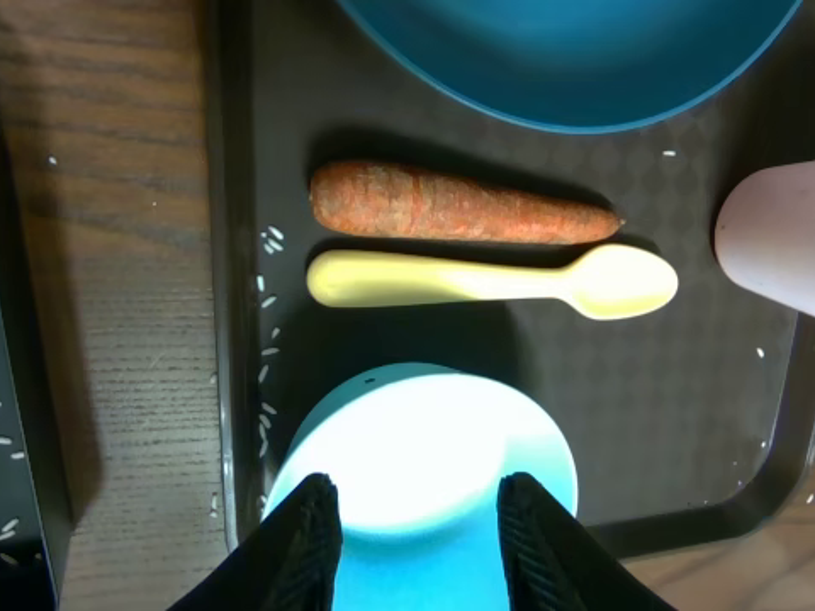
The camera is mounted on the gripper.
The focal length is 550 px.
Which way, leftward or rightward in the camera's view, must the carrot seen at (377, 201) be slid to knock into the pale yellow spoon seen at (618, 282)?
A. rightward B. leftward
A.
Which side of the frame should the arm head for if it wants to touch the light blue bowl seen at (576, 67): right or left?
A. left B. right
B.
